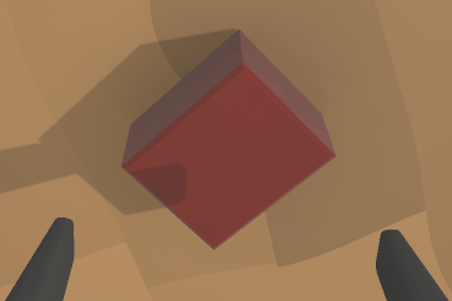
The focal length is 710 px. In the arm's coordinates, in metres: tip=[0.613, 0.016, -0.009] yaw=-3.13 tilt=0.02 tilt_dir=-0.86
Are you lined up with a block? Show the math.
Block: at (227, 141)
Going straight down, the gripper lands at: (222, 147)
Gap right in the picture: about 0.002 m
Gap up in the picture: about 0.002 m
Picture right, in the arm's axes = (cos(yaw), sin(yaw)) = (cos(-3.13), sin(-3.13)) = (-1.000, -0.012)
Picture up, in the arm's axes = (-sin(yaw), cos(yaw)) = (0.012, -1.000)
Move = gap right * picture right + gap up * picture up = 0.002 * (-1.000, -0.012) + 0.002 * (0.012, -1.000) = (-0.002, -0.002) m
Goal = tip + move = (0.613, 0.016) + (-0.002, -0.002) = (0.611, 0.014) m
Length of the move = sqrt((-0.002)^2 + (-0.002)^2) = 0.003 m
Lined up (within 0.02 m)? 0.003 < 0.02, so yes
